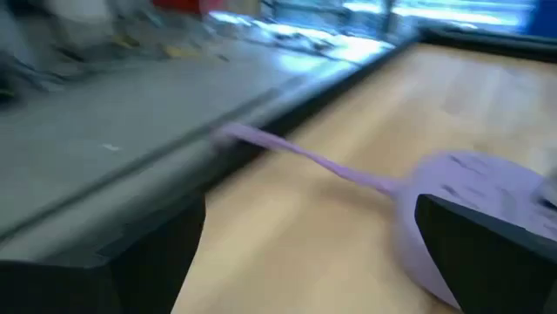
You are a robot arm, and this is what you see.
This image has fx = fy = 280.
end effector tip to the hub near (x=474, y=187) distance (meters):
0.137
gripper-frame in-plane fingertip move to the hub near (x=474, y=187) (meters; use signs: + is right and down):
[0.116, 0.024]
